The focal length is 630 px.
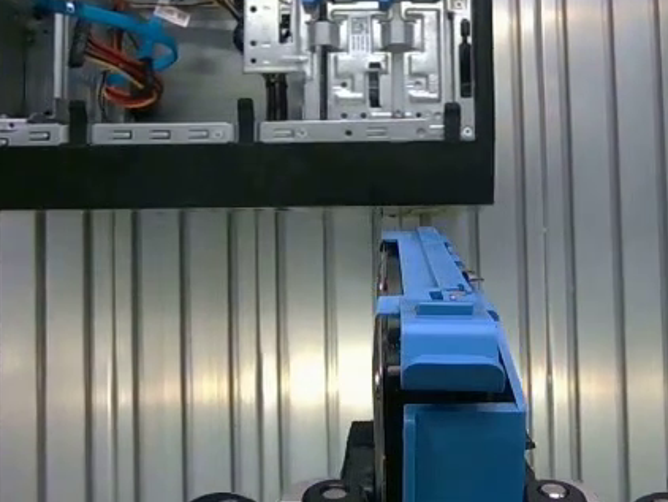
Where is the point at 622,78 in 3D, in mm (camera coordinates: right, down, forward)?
(243, -145, 500)

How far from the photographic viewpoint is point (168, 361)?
1.761ft

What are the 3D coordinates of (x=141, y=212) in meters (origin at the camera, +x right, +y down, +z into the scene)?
(-0.158, -0.032, 0.536)

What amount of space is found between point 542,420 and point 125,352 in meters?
0.35

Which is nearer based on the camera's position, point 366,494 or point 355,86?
point 366,494

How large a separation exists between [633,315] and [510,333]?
10.7 centimetres

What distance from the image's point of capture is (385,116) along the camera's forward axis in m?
0.35

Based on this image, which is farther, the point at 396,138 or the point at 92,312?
the point at 92,312

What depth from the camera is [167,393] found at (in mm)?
537

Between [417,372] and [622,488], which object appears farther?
[622,488]

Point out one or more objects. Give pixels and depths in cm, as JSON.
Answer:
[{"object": "case", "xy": [206, 182], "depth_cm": 35.3}, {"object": "disk", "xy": [447, 447], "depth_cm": 10.5}]

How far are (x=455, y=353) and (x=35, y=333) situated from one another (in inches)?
20.26

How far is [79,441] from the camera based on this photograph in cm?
54.4

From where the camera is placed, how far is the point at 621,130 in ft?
1.64

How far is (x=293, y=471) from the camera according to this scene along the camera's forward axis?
0.53m

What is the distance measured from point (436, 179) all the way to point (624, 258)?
0.818ft

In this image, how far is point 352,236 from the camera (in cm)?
52.2

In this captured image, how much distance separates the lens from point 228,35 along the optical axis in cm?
52.4
